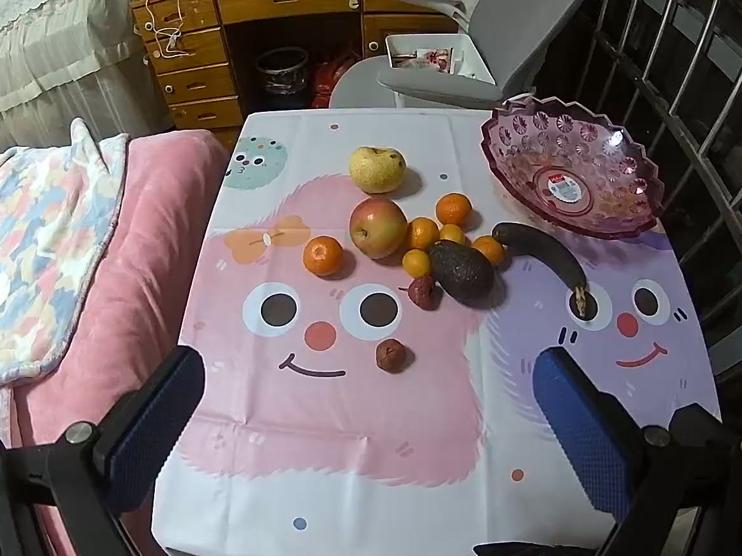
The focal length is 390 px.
**To set a block down between the red apple and the blackened banana in the image, which side of the blackened banana should it go on, right or left? Format: JSON**
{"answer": "left"}

**Which way do you tap the red apple, right or left in this view, to open the gap between it and the blackened banana? Format: JSON**
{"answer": "left"}

